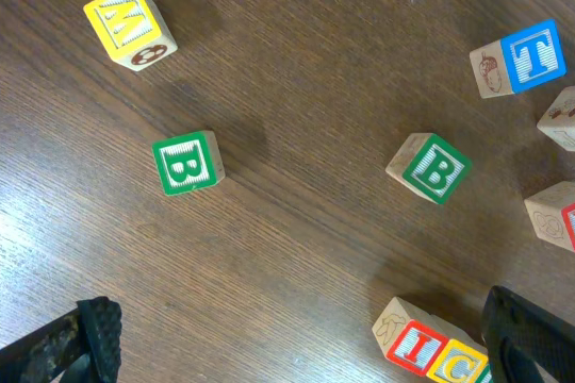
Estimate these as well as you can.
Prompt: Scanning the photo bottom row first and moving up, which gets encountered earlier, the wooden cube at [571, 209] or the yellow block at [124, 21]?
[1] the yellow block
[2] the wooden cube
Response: 2

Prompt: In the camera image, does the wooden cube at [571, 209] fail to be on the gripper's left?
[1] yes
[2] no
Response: 1

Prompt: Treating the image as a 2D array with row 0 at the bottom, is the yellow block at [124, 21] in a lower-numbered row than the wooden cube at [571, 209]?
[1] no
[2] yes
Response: 1

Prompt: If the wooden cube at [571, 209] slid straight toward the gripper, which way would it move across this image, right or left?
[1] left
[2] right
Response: 1

